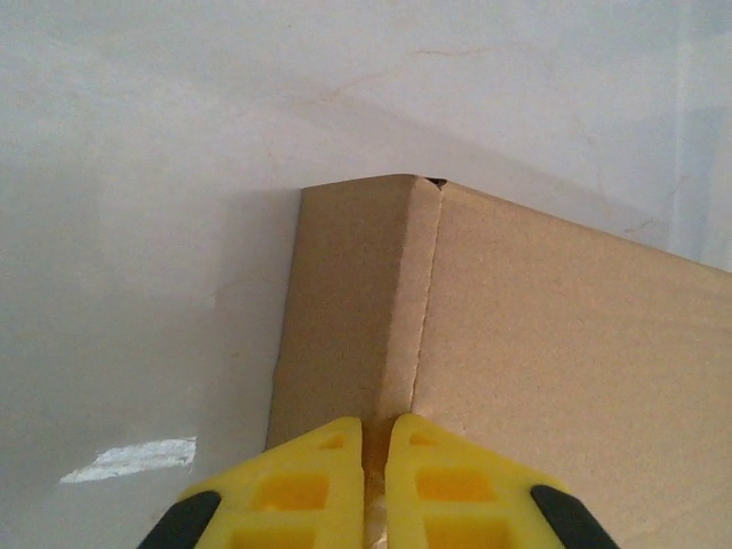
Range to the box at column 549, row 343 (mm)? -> 117 mm
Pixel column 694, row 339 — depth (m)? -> 0.166 m
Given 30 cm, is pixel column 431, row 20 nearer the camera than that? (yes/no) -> yes
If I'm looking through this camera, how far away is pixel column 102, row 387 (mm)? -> 102 mm
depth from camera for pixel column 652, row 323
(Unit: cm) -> 14.7 cm
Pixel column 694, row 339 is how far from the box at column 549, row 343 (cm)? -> 9.0 cm
